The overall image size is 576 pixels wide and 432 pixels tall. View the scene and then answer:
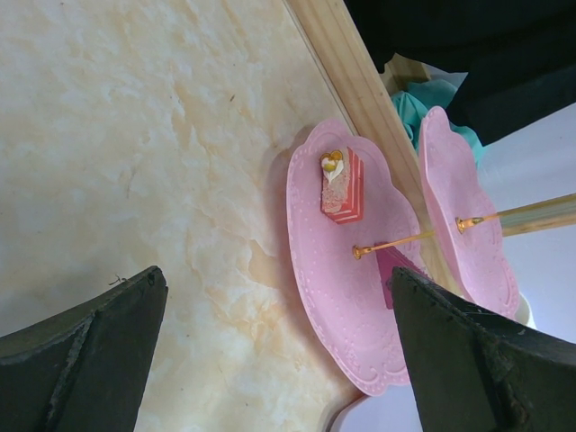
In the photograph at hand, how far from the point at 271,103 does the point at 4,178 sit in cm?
22.2

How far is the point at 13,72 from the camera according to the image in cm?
17.8

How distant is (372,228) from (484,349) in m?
0.344

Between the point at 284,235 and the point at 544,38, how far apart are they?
0.344 meters

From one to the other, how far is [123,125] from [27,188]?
6.6 cm

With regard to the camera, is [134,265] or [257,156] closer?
[134,265]

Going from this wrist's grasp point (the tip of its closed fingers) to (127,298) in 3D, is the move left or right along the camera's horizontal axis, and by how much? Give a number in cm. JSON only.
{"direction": "left", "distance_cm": 3.9}

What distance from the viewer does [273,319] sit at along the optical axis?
27.9 centimetres

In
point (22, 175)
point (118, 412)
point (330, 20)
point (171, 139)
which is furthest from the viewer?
point (330, 20)

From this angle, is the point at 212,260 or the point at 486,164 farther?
the point at 486,164

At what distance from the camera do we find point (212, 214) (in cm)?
25.7

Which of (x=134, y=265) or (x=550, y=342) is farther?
(x=134, y=265)

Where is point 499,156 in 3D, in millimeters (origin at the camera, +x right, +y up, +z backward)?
(348, 99, -649)

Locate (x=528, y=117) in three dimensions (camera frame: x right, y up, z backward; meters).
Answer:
(0.265, 0.109, -0.433)

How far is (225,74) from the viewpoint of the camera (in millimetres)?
300

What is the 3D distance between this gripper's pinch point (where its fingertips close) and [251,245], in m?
0.132

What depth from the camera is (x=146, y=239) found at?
0.214 metres

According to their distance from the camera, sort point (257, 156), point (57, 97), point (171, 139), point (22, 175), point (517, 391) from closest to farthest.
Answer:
point (517, 391) < point (22, 175) < point (57, 97) < point (171, 139) < point (257, 156)

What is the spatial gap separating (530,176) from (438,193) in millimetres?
483

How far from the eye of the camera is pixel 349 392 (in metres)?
0.331

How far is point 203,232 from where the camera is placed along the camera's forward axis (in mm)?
248

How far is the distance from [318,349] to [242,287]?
0.307ft

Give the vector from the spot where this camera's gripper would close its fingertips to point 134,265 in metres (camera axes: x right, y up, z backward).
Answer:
(-0.078, -0.007, -0.056)

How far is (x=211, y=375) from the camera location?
8.96 inches

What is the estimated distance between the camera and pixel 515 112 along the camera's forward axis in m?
0.421

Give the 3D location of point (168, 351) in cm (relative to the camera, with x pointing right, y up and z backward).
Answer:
(-6.5, -7.4, -20.9)

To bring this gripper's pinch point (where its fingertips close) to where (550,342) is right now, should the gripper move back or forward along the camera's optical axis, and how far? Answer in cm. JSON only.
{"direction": "back", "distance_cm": 7.2}
